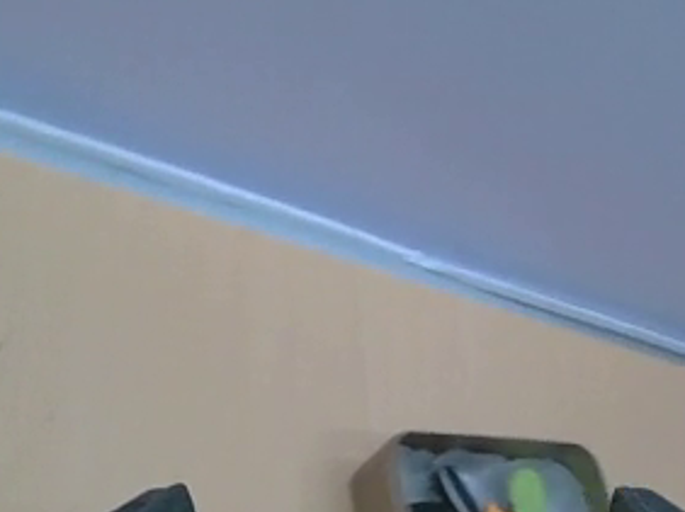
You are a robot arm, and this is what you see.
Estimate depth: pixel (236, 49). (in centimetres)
About 66.4 centimetres.
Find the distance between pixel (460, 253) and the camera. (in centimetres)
About 83.7 centimetres.
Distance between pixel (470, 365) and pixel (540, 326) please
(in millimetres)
About 106 millimetres.
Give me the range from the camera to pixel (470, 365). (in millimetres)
About 767 millimetres.
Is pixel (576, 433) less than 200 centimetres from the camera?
Yes.
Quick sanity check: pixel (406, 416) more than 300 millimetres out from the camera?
Yes.
